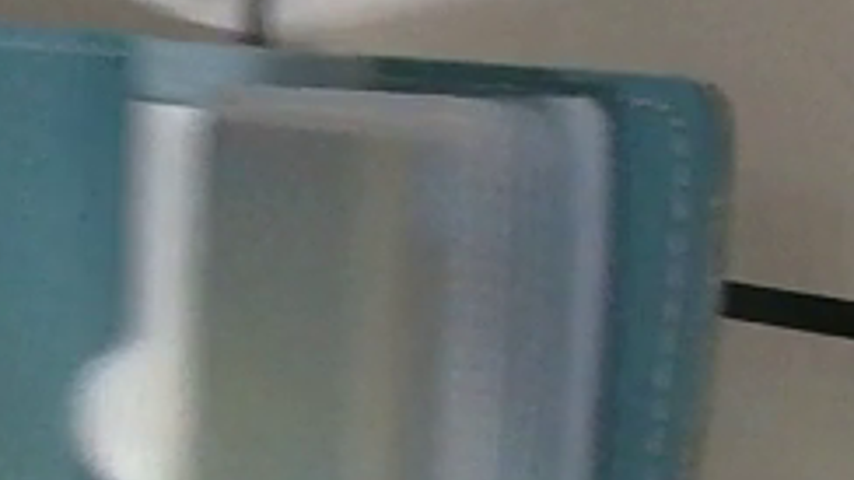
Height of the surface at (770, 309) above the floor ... 0mm
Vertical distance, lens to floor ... 139mm
